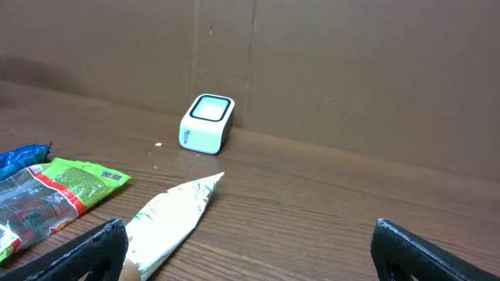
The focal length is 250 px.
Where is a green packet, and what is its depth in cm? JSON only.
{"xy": [49, 193], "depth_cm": 31.6}
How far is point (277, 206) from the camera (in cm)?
39.8
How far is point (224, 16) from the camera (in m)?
0.58
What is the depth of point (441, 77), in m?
0.52
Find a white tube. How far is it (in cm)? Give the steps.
Position in the image: (164, 222)
Opposite edges: (152, 199), (189, 233)
Span in pixels = √((189 - 152)² + (233 - 199)²) = 50 px
Actual span ≈ 6.1 cm
Depth = focal length · actual span / span in pixels = 250 · 6.1 / 50 = 30.5 cm
